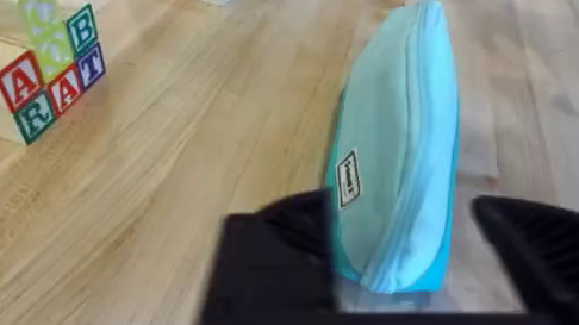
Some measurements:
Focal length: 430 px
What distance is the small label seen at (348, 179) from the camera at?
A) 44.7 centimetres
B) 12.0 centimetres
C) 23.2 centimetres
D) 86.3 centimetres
C
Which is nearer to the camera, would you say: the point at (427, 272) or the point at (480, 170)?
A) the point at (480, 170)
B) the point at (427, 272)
B
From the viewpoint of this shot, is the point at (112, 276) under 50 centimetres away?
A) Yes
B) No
A
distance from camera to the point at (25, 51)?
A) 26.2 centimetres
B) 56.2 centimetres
A
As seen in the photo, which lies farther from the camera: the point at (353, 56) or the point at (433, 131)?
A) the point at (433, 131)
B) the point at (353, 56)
B
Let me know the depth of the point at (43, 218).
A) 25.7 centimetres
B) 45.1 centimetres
A
